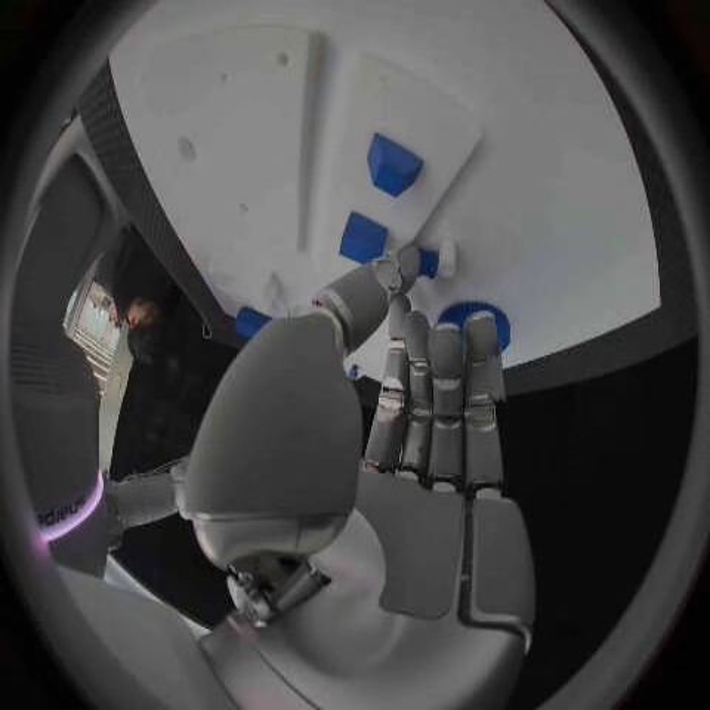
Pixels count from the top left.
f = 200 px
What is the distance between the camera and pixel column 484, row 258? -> 10.0 cm.
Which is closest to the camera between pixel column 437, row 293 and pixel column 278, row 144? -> Pixel column 278, row 144.
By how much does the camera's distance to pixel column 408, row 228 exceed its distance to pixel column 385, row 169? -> 3.6 cm.
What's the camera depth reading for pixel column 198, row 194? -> 10.4 cm.
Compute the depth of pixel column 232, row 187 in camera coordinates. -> 9.6 cm.
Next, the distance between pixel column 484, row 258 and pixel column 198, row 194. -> 20.2 cm.
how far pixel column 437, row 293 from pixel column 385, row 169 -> 9.5 cm.
